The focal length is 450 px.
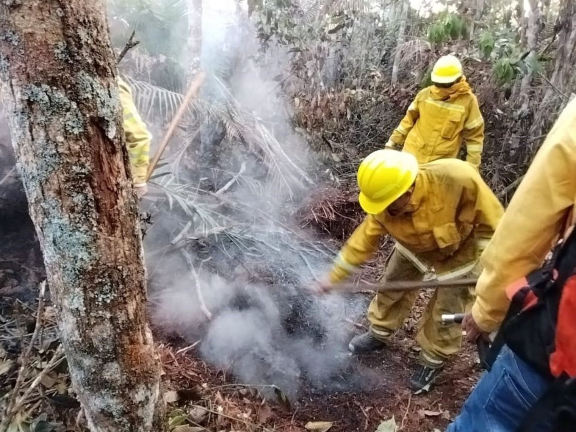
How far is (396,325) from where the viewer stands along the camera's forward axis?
339cm

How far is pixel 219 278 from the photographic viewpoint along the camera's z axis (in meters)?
3.50

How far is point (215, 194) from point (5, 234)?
1.69 metres

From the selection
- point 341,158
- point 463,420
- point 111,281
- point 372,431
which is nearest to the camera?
point 111,281

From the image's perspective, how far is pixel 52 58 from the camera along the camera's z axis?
1111 millimetres

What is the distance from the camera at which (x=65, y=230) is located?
1.28 metres

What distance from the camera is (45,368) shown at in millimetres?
2125

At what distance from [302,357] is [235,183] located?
7.14ft

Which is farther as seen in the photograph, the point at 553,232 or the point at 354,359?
the point at 354,359

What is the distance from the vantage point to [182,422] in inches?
87.8

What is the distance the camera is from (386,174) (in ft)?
8.28

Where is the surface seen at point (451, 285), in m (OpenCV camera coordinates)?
(0.93, 0.39, 2.52)

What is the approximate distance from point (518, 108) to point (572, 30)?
42.4 inches

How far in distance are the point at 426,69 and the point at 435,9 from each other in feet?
7.70

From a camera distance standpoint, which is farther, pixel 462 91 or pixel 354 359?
pixel 462 91

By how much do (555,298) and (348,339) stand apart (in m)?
2.38

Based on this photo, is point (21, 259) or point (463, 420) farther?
point (21, 259)

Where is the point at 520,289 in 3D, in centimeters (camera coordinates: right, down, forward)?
(78, 24, 149)

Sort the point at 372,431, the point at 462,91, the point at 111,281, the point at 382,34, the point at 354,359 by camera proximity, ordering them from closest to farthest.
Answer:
1. the point at 111,281
2. the point at 372,431
3. the point at 354,359
4. the point at 462,91
5. the point at 382,34

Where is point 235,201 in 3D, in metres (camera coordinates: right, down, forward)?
(-0.51, -0.14, 4.35)

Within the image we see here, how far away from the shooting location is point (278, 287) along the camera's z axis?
142 inches

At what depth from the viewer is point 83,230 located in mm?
1288

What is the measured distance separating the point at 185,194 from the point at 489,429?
280 centimetres
